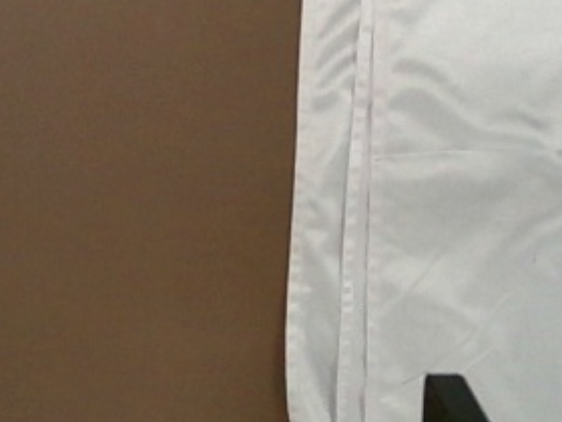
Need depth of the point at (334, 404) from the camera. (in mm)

660

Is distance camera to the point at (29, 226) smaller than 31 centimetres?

Nope.

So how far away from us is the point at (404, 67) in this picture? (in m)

0.589

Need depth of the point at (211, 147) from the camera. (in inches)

23.8

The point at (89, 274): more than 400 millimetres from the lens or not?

Yep.

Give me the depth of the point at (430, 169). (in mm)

612

